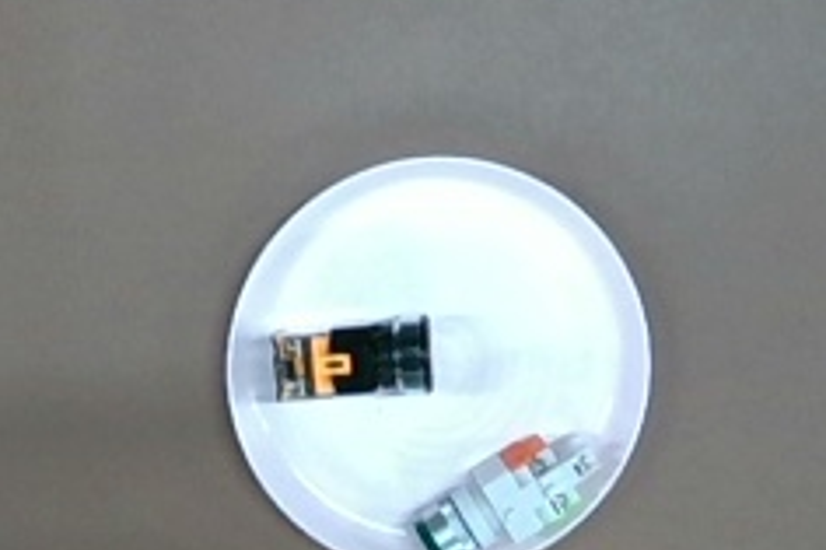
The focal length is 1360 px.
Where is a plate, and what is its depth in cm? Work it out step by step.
Position in the image: (467, 243)
Edge pixels: (229, 367), (649, 367)
Size in pixels = 649 − 229 = 420 px
Actual size ≈ 18.3 cm
Depth = focal length × actual size / size in pixels = 1360 × 18.3 / 420 = 59.3 cm
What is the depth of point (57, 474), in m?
0.614
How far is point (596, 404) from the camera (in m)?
0.604
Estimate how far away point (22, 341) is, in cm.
60.8
